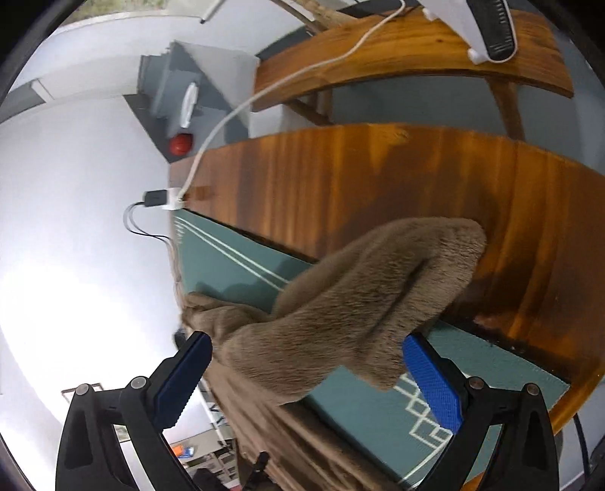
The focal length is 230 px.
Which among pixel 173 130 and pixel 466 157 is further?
pixel 173 130

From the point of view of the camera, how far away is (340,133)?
140 mm

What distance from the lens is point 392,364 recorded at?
0.114 metres

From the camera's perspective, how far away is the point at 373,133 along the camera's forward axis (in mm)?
122

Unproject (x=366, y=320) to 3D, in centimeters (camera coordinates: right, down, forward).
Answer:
(3.0, 2.8, 11.3)

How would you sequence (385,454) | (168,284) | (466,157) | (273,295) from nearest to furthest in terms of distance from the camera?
(466,157)
(385,454)
(273,295)
(168,284)

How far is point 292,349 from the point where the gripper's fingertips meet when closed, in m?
0.015

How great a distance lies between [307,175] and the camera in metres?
0.171

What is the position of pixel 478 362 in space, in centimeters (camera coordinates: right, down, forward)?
(9.0, 5.1, 9.1)

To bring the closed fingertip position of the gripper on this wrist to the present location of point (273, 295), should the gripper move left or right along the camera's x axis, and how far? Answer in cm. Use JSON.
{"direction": "left", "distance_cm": 3.5}

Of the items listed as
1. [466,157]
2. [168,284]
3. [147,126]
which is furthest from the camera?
[168,284]

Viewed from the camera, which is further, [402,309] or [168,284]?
[168,284]

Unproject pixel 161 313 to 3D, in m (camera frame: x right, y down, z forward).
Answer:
(-1.454, 0.475, 1.956)

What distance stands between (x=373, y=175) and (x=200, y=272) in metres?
0.415

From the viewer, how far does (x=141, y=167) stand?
1.452 metres

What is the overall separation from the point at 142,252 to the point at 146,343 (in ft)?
3.218

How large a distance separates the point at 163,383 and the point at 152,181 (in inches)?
82.60

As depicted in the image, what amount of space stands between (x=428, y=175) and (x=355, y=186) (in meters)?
0.050

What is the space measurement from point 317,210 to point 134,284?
2.220 meters

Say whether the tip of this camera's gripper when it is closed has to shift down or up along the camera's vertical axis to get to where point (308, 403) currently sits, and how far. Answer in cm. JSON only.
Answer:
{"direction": "down", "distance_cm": 11.5}

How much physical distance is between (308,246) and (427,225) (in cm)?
10.1

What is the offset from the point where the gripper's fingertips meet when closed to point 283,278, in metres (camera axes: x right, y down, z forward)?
(-0.024, -0.025, 0.084)

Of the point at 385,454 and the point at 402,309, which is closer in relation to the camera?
the point at 402,309

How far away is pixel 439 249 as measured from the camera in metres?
0.095

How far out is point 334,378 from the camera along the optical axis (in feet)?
0.603

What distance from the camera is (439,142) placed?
9.4cm

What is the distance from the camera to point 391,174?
120mm
